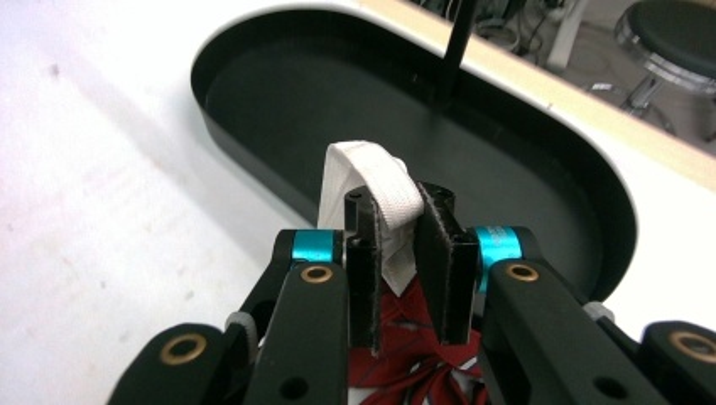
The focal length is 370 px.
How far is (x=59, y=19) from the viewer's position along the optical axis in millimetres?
313

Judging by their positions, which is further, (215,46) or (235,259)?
(215,46)

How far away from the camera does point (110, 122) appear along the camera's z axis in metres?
0.25

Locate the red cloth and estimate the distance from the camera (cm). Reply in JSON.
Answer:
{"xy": [414, 346], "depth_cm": 16.1}

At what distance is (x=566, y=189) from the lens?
240mm

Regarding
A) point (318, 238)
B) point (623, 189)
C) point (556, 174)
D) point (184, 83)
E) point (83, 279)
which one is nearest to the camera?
point (318, 238)

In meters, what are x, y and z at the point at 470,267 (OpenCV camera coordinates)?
(0.023, 0.013, 0.075)

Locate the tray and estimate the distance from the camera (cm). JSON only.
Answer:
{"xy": [355, 93], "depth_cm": 28.1}

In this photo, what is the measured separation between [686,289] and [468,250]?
216 mm

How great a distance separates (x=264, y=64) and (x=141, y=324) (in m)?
0.21

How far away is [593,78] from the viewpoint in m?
1.45

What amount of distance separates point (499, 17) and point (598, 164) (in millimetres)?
1618

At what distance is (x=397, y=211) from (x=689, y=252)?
23.3 cm

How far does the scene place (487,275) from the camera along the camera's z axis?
0.07m

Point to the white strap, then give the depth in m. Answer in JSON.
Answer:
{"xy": [384, 198], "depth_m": 0.092}

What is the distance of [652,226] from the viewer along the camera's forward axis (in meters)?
0.23

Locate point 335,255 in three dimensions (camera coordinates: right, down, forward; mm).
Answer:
(-5, 11, 78)

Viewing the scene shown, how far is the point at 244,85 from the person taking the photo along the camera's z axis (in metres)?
0.28

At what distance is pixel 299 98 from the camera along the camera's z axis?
273mm

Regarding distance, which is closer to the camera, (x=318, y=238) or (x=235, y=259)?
(x=318, y=238)
